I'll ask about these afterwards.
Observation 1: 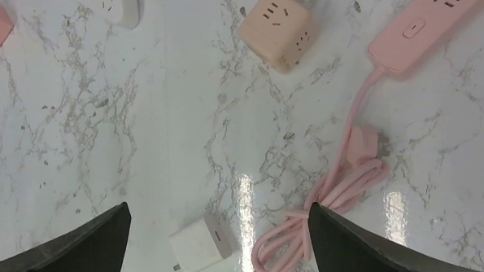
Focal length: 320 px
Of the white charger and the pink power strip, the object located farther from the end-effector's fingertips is the pink power strip.
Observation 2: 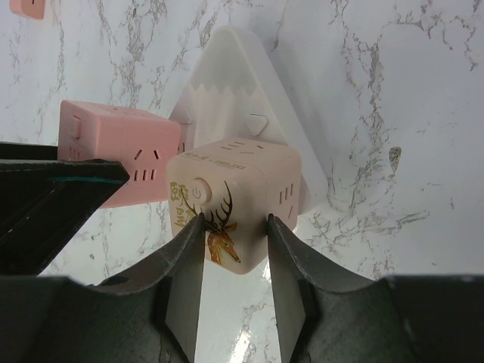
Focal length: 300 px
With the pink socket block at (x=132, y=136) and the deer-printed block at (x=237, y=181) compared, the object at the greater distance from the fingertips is the pink socket block.
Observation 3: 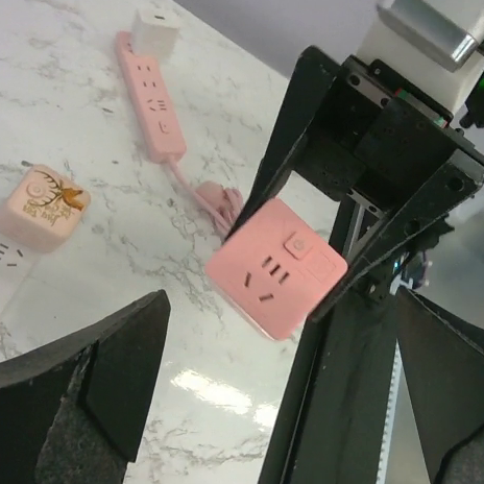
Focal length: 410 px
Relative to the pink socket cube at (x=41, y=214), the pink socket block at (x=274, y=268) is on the right in the image.
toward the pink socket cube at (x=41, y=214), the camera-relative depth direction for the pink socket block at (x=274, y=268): farther
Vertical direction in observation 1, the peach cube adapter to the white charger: down.
